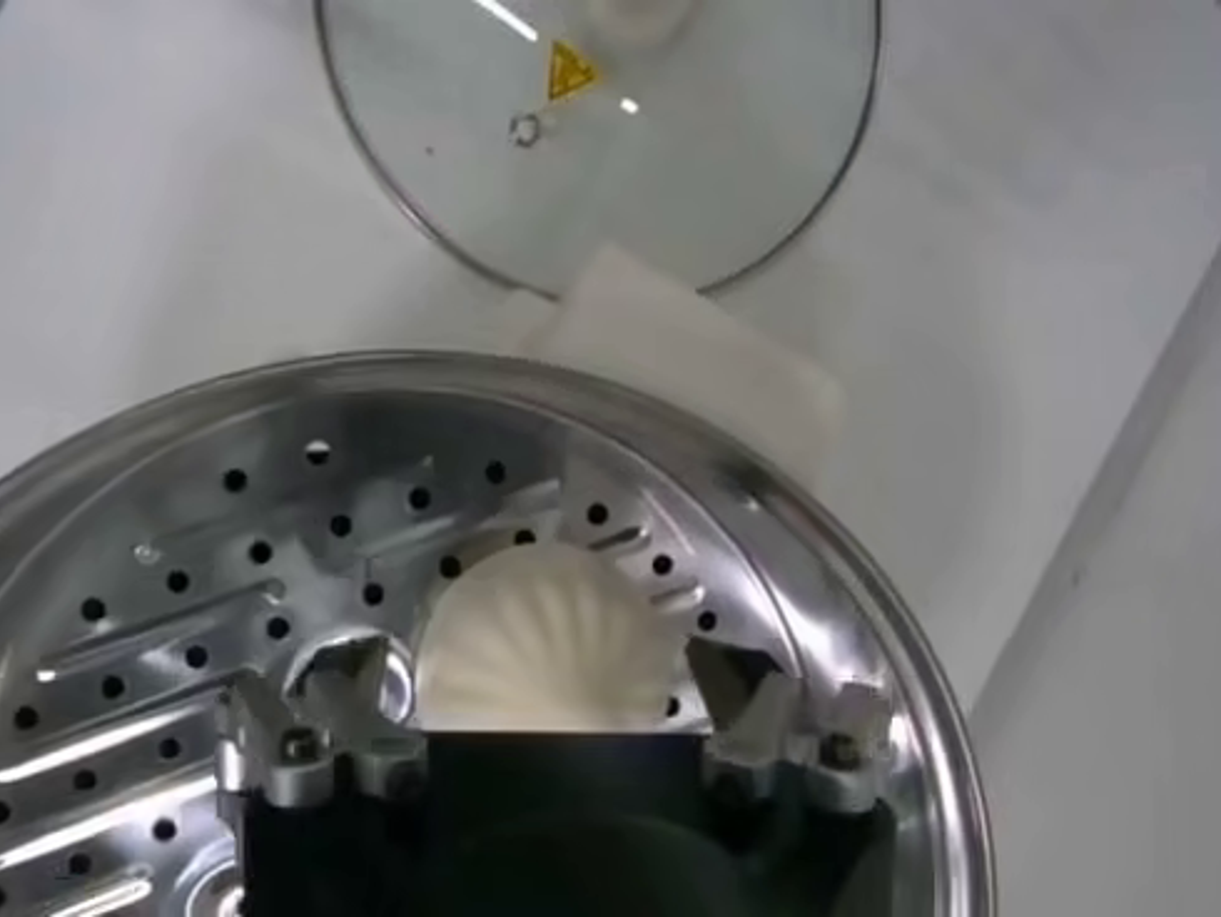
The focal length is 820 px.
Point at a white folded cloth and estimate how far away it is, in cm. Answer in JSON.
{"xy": [684, 350], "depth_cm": 21.2}
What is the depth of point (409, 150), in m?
0.39
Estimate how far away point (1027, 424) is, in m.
0.46
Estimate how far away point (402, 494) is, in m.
0.25
